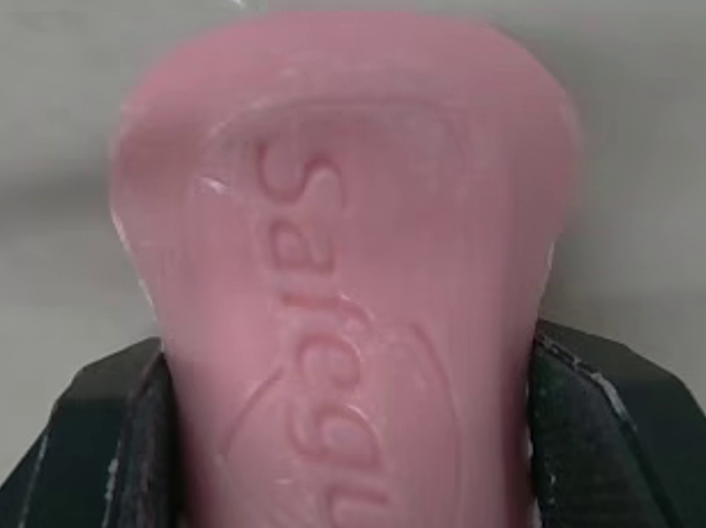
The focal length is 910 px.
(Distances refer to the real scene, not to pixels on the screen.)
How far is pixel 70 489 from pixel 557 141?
61mm

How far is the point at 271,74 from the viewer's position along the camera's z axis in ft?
0.301

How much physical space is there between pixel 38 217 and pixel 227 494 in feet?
0.149

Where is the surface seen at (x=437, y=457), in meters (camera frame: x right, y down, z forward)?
(0.007, 0.017, 0.081)

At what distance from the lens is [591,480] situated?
0.254ft

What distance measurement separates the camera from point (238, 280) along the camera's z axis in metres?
0.085

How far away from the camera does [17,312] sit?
10.4cm

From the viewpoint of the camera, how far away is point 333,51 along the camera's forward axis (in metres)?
0.094

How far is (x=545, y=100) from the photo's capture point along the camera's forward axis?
0.099m

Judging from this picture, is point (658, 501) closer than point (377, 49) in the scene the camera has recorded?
Yes

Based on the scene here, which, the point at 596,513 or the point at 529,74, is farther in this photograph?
the point at 529,74

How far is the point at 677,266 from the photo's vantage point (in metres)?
0.106

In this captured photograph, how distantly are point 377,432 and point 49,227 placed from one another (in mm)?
50

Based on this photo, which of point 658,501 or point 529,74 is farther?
point 529,74

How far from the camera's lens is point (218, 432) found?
3.30 inches

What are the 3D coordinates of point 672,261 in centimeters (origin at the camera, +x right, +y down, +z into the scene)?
(3.6, 0.0, 10.6)

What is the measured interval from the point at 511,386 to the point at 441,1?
5.4cm

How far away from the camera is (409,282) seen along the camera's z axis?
3.30 inches

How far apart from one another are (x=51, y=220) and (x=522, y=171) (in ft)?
0.182

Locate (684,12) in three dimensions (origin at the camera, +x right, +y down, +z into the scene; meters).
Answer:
(0.042, -0.032, 0.121)
